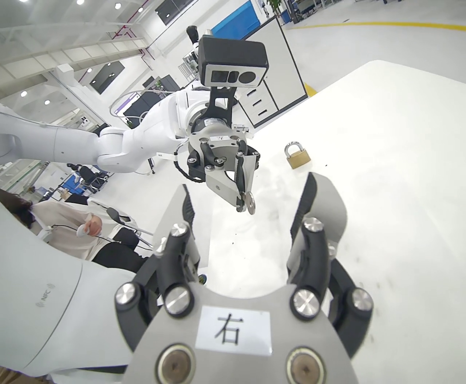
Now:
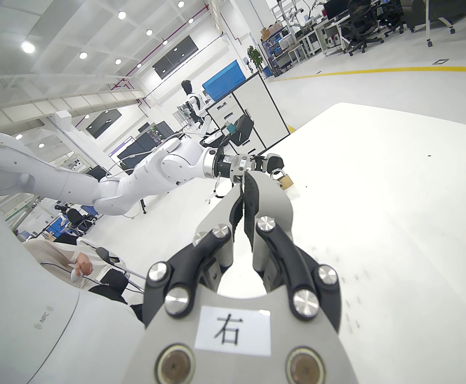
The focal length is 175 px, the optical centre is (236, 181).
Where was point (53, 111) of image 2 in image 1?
[54, 65]
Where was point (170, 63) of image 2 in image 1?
[174, 6]
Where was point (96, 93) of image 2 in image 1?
[97, 44]
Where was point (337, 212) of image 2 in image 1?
[359, 202]
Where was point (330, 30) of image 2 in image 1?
out of view
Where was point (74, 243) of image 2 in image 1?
[85, 203]
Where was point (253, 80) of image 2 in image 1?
[269, 26]
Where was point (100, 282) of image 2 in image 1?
[112, 239]
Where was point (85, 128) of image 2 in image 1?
[89, 82]
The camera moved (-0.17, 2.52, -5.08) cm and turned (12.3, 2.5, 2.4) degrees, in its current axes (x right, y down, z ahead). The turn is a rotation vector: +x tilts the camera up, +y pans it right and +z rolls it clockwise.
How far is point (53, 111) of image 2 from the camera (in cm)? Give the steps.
Match in image 1: (54, 65)
Lens distortion: too large to triangulate
Depth ≈ 409.1 cm
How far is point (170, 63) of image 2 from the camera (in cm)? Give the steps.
Match in image 1: (174, 6)
Lens distortion: too large to triangulate
Depth ≈ 611.9 cm
